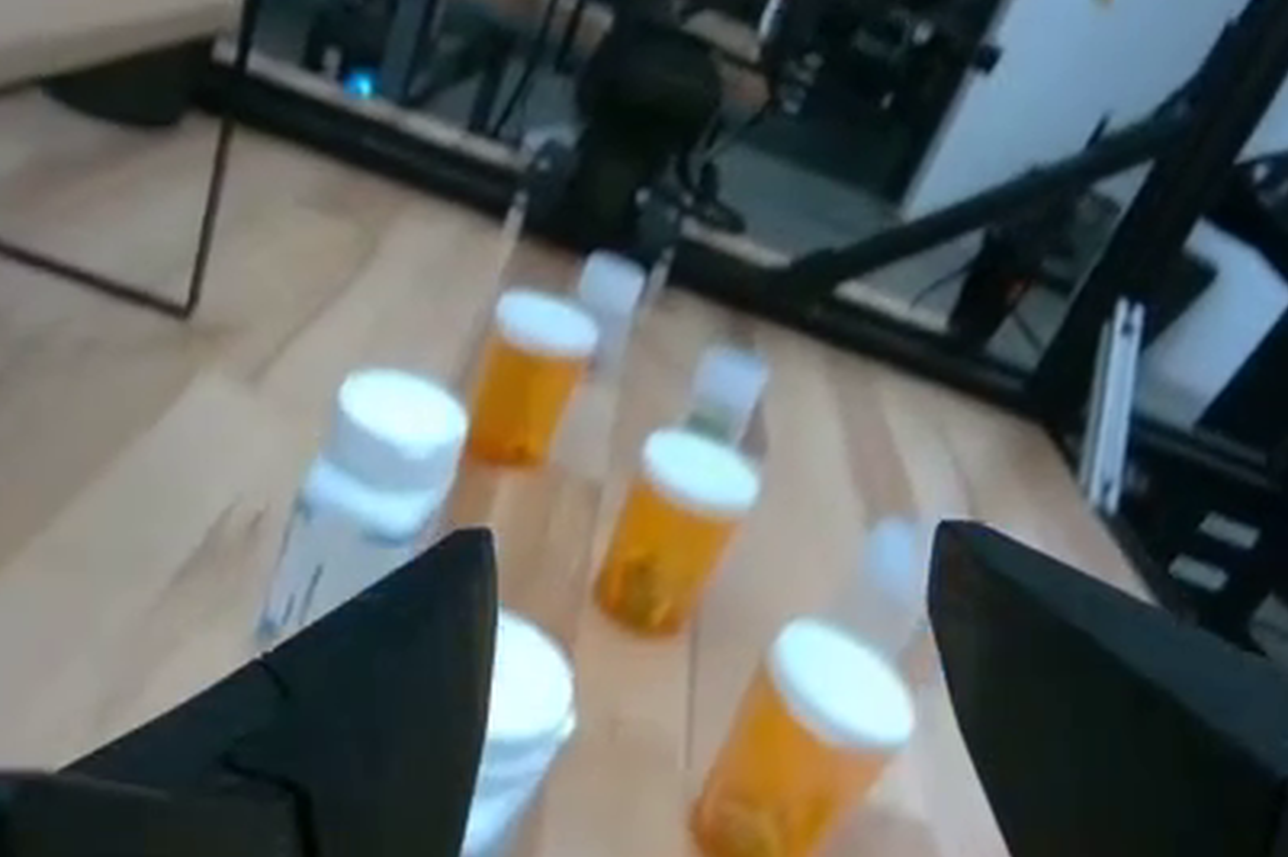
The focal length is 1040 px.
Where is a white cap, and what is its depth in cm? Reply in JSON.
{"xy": [839, 685], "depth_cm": 28.8}
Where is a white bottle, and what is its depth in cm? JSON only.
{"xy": [374, 489], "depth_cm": 29.7}
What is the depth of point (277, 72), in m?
0.800
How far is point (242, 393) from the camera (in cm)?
43.5
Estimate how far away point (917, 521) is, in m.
0.564
